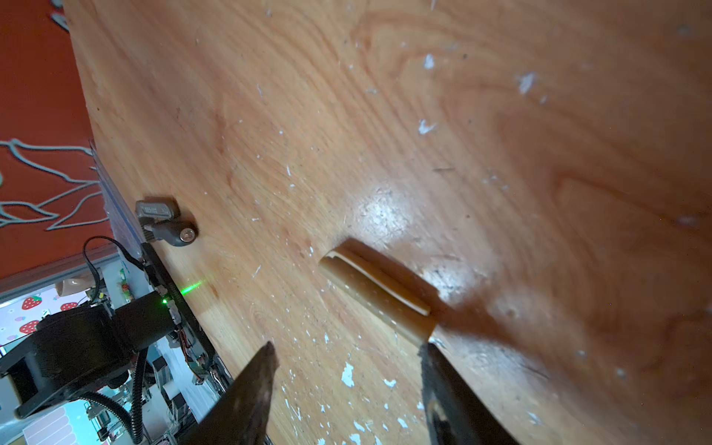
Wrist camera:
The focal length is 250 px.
The actual distance between the point at x=518, y=137 and the point at x=344, y=297 is close to 10.3cm.
Looking through the camera, the point at x=124, y=320 is about 32.6cm away.
The camera sees the point at x=55, y=391 at a depth of 25.6cm.
Looking through the camera, the point at x=344, y=297 is about 13.4cm away.
The z-distance from the camera to the point at x=383, y=256 is 11.0cm.
The distance from the camera to the point at x=91, y=145 comes out to 44.3cm.
Seen from the camera, the point at x=518, y=137 lies at a depth of 6.9cm.
